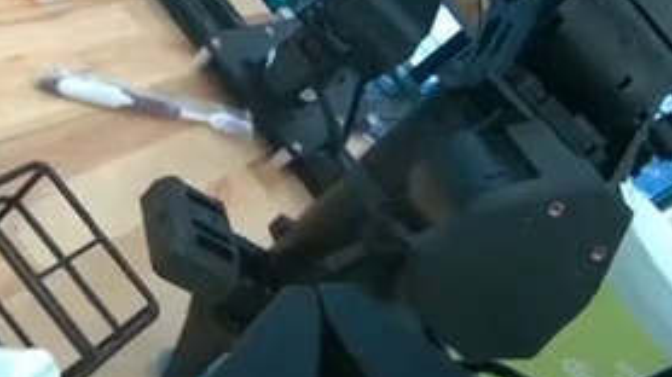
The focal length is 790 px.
The point at [460, 312] or the point at [136, 93]: which one is nearer the camera? Answer in JSON. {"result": "point at [460, 312]"}
Need depth of the point at [247, 172] from the camera. Report lengths in centimetres. Answer in JSON. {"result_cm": 60.4}
Is the point at [356, 310] farther from the camera than the point at [138, 317], or is it the other way around? Answer in JSON. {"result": "point at [138, 317]"}
Identify whichever of the point at [501, 250] and the point at [636, 291] lies farther from the camera. Answer in JSON. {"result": "point at [636, 291]"}
Distance from the point at [636, 291] to the point at [136, 93]? Report lengths in centimetres. Answer in JSON. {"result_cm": 33.6}
